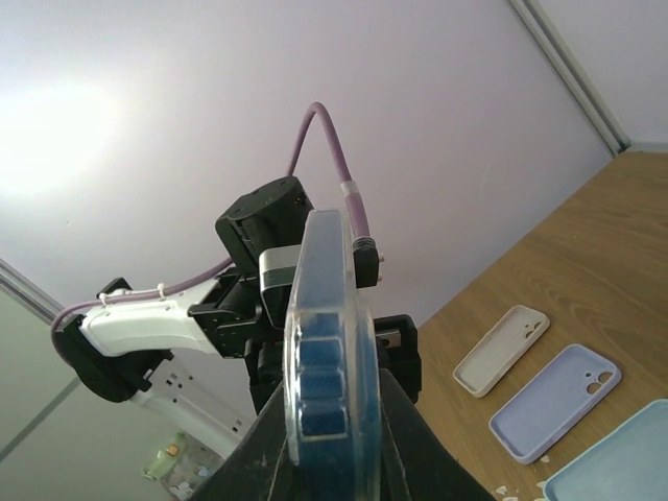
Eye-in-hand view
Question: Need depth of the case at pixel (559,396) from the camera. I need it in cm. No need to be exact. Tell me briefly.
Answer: The case at pixel (559,396) appears at a camera distance of 47 cm.

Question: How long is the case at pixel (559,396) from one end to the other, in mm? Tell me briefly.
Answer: Physically, the case at pixel (559,396) is about 153 mm in length.

